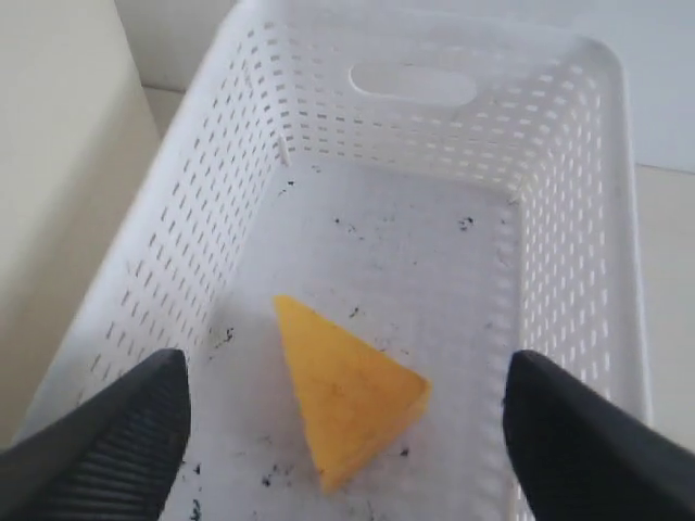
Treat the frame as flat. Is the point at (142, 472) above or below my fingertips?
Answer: The point at (142, 472) appears below the fingertips in the frame.
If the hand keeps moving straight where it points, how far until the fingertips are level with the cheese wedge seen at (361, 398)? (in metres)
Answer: Around 0.051 metres to go.
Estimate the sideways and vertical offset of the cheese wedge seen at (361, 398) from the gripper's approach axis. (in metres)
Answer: You'd move 0.004 metres to the right and 0.041 metres down.
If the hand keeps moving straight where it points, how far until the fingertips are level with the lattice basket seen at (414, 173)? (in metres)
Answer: Around 0.162 metres to go.
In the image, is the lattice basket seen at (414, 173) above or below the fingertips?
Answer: The lattice basket seen at (414, 173) appears above the fingertips in the image.
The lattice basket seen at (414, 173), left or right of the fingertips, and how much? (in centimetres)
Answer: Estimate: 3.5 centimetres to the right.
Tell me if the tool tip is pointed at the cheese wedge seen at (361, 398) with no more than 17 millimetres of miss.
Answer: No.
